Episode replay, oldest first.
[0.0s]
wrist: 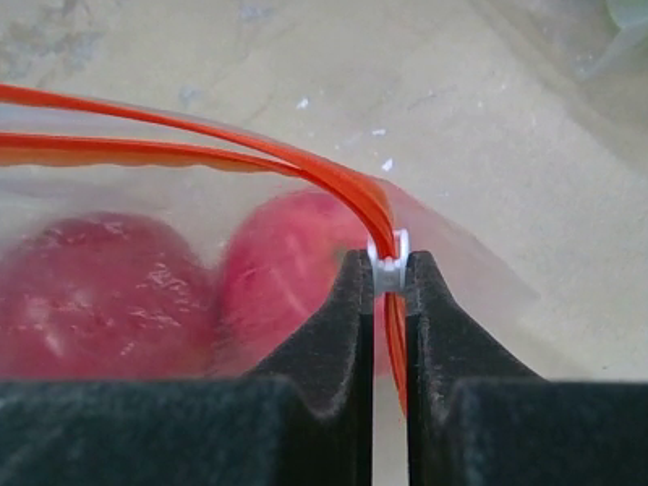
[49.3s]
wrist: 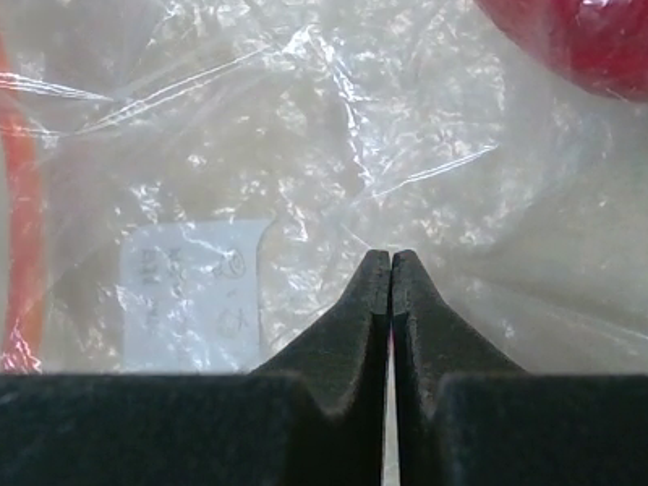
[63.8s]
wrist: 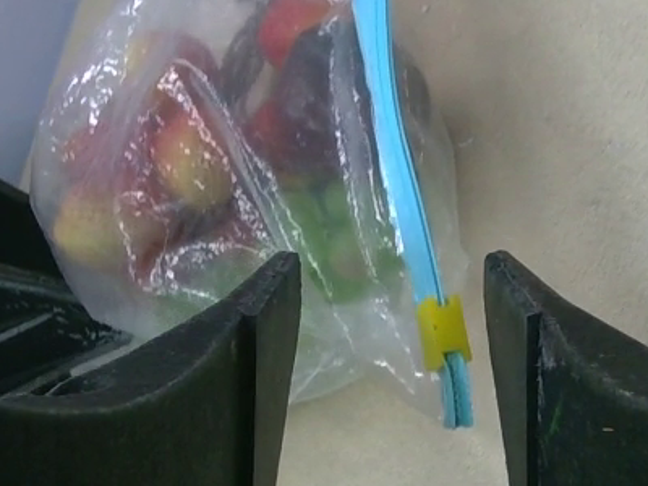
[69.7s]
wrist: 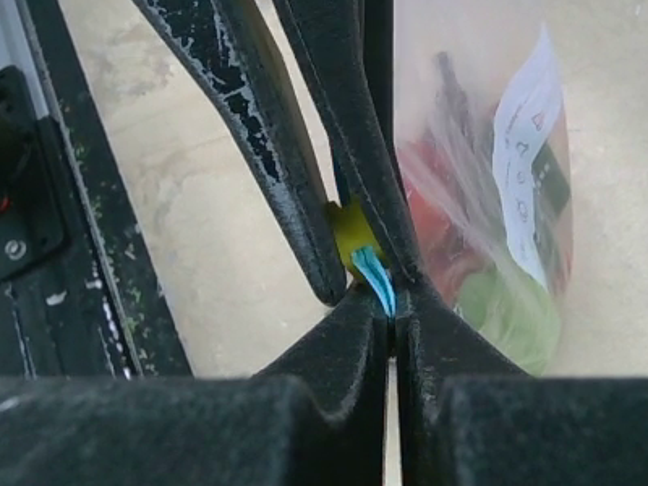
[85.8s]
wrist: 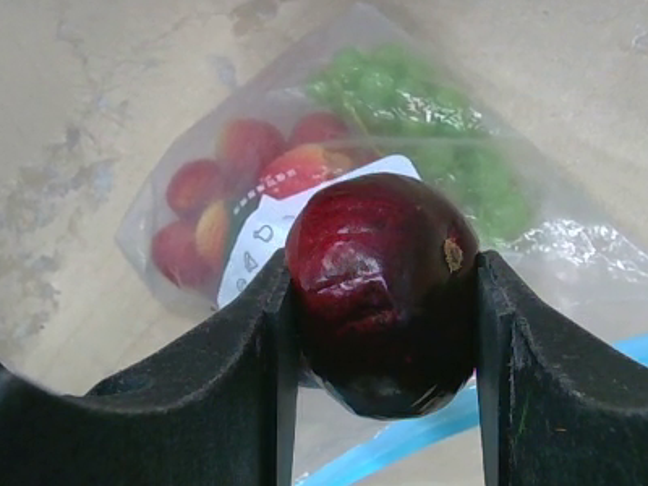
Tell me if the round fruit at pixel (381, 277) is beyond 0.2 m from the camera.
Nope.
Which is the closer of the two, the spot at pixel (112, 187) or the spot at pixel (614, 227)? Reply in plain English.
The spot at pixel (614, 227) is closer.
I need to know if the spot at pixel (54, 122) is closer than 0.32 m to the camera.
Nope.
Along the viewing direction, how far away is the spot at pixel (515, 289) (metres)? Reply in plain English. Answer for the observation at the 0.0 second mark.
The camera is 0.302 m from the spot at pixel (515, 289).
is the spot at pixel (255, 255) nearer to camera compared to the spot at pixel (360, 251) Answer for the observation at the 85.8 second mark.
Nope.
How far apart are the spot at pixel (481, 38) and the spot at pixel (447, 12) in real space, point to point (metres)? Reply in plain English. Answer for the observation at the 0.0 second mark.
It's about 0.030 m.
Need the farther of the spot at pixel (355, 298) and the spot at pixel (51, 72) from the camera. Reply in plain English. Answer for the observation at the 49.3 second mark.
Looks like the spot at pixel (51, 72).
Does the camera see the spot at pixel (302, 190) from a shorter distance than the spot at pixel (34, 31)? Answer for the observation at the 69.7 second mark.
Yep.
